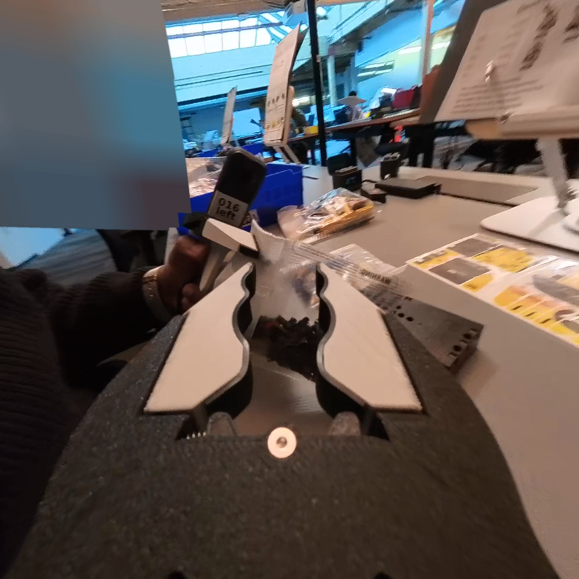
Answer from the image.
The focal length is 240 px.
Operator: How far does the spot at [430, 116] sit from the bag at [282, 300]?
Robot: Approximately 0.433 metres.
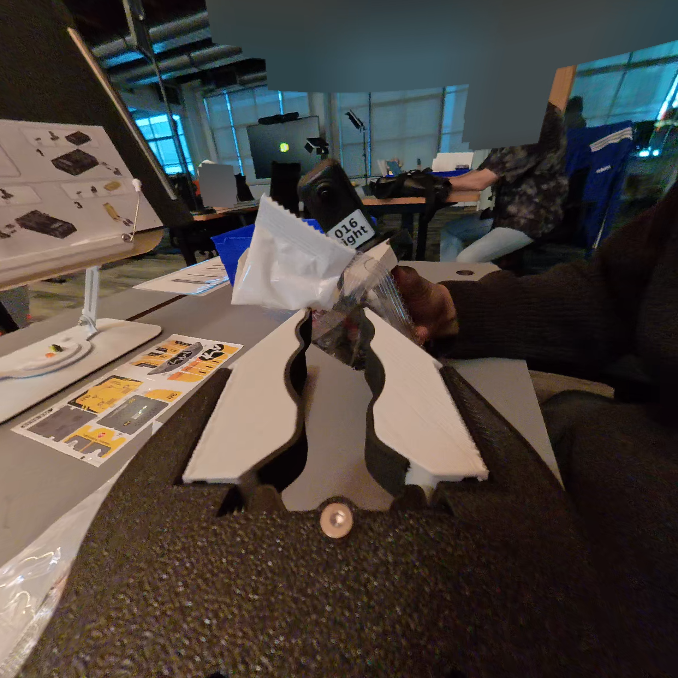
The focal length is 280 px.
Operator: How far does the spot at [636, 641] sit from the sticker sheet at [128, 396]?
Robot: Approximately 0.409 metres.
